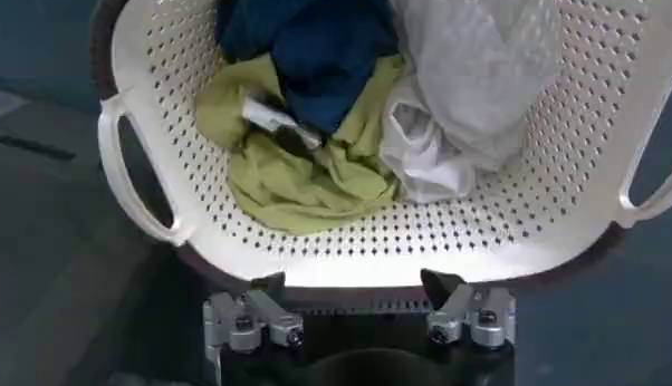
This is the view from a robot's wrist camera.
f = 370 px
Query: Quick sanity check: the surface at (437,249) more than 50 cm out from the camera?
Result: No
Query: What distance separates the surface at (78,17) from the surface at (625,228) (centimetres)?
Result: 53.3 cm
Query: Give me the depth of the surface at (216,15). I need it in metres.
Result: 0.336 m
